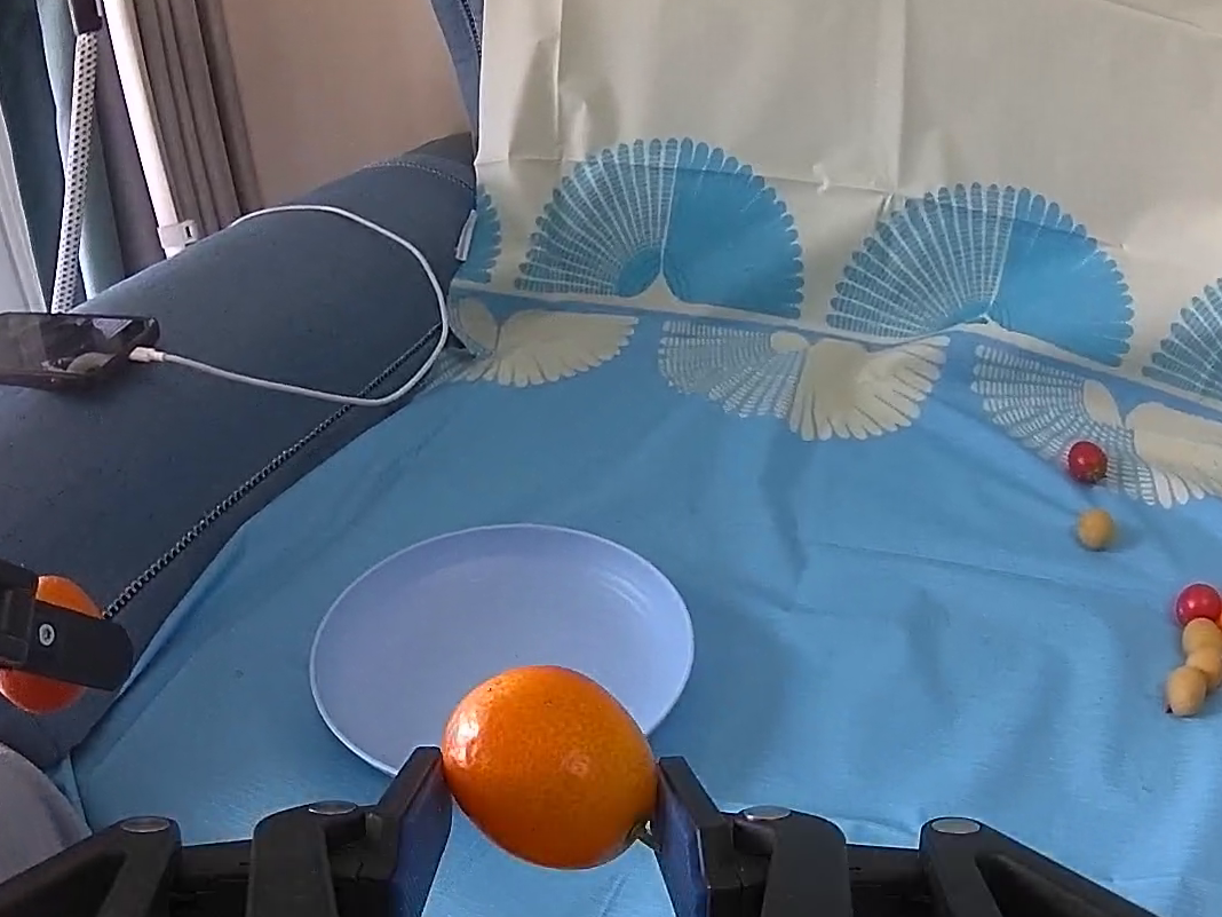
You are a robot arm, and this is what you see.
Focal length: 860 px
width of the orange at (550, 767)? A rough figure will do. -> I'd estimate 34 millimeters.
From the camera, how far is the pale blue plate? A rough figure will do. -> Estimated at 486 millimeters.
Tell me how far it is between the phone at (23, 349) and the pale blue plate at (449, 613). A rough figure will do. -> My estimate is 325 millimeters.
